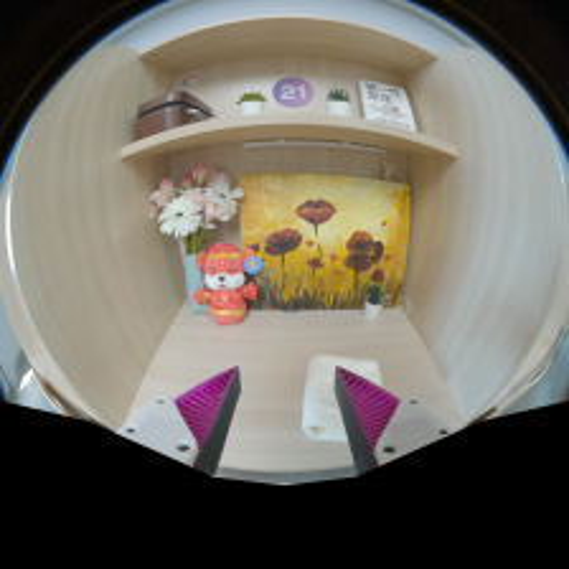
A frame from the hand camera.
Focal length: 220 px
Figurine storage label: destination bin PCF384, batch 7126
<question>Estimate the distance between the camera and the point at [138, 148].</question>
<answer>309 millimeters</answer>
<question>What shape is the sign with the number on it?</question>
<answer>The sign with the number is round.</answer>
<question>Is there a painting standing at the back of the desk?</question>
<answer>Yes, there is.</answer>
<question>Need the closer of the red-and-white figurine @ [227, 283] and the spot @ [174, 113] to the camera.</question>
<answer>the spot @ [174, 113]</answer>
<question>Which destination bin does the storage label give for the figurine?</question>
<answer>The label gives destination bin PCF384.</answer>
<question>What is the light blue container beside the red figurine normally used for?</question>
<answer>Holding flowers</answer>
